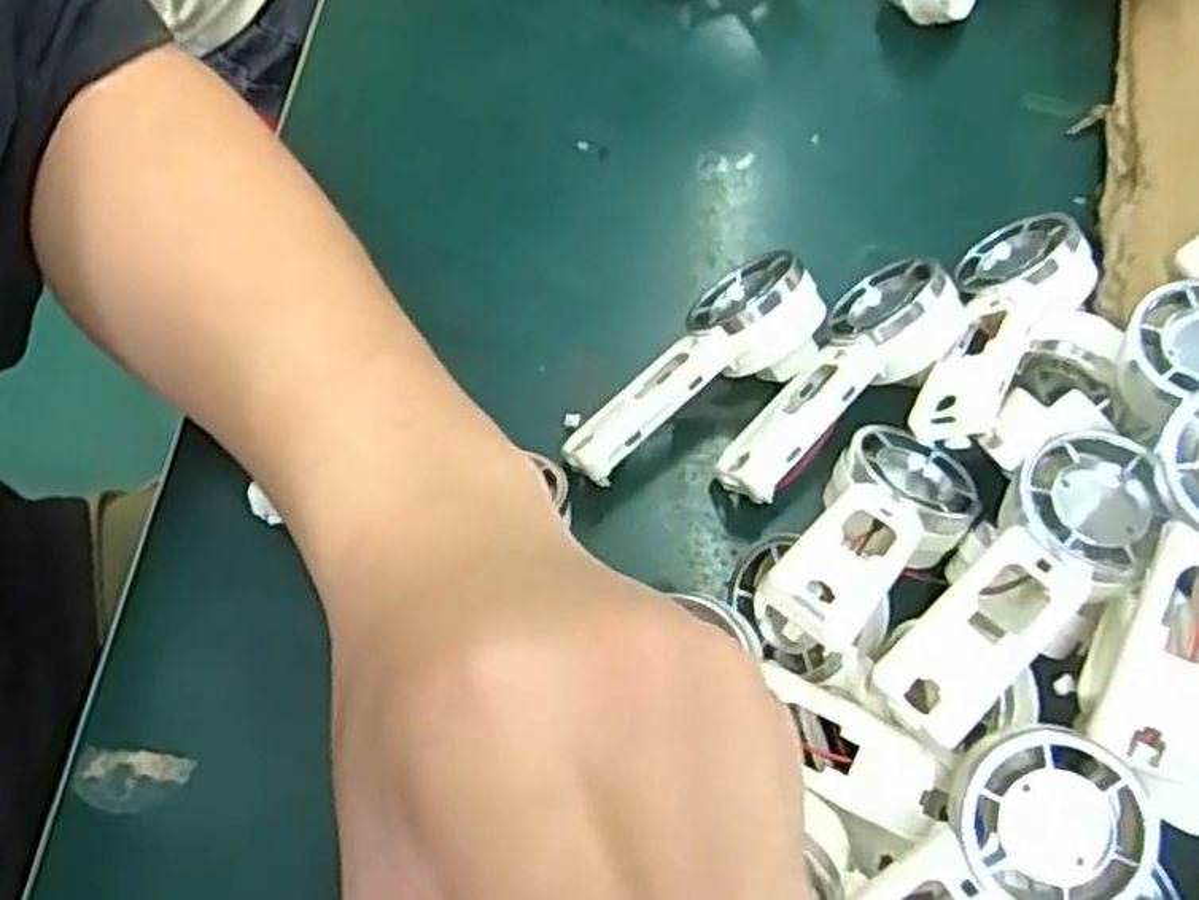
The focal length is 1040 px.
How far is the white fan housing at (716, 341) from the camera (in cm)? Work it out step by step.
Opposite edges: (561, 447), (818, 292)
True size: about 9.1 cm
Apparent size = sqrt((818 - 561)^2 + (447 - 292)^2) = 300 px
Distance from the camera = focal length * true size / apparent size = 1040 * 9.1 / 300 = 31.5 cm
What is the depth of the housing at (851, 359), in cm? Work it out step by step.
Opposite edges: (715, 477), (952, 279)
True size: about 9.3 cm
Apparent size = sqrt((952 - 715)^2 + (477 - 279)^2) = 309 px
Distance from the camera = focal length * true size / apparent size = 1040 * 9.3 / 309 = 31.3 cm
